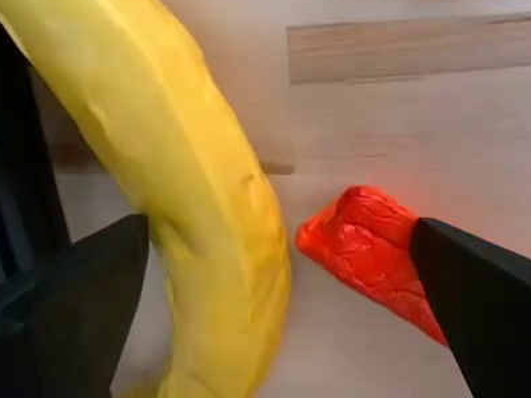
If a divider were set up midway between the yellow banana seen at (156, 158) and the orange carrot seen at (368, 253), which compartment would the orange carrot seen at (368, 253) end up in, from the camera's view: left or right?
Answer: Right
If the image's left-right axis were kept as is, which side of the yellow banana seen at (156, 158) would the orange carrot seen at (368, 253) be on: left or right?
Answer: Right
